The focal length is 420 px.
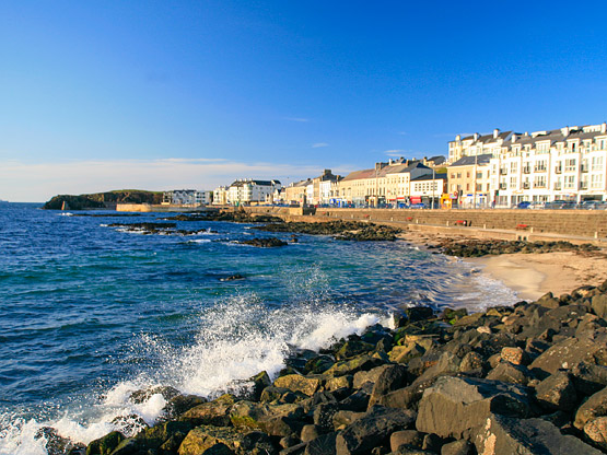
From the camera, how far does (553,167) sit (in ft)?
188

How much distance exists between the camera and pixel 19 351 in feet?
35.5

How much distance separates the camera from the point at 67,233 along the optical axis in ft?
187

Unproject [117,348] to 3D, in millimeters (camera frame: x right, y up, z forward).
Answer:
(-4988, -3243, 11130)

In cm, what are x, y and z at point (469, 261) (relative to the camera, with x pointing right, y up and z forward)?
(1121, -233, 2837)

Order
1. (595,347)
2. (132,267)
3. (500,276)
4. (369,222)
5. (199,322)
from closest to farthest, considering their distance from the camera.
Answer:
1. (595,347)
2. (199,322)
3. (500,276)
4. (132,267)
5. (369,222)

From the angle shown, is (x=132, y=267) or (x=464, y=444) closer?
(x=464, y=444)

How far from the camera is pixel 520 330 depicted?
1006 centimetres

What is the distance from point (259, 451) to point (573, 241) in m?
34.6

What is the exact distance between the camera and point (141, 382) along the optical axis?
8918 mm

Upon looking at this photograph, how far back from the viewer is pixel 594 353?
5.86 meters

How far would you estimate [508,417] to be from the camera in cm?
432

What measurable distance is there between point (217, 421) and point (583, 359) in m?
5.58

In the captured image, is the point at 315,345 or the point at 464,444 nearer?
the point at 464,444

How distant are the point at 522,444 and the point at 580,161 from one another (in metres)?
61.9

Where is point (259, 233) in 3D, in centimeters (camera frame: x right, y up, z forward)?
(-619, -87, 5888)

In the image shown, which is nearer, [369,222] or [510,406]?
[510,406]

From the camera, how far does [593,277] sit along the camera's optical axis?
19.4 meters

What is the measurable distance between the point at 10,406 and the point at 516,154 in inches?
2662

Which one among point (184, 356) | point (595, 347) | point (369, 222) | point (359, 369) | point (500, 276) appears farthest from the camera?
point (369, 222)

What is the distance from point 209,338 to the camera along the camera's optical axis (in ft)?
39.1

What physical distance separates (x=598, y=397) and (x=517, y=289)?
15.4 m

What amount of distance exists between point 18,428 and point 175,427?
304 centimetres
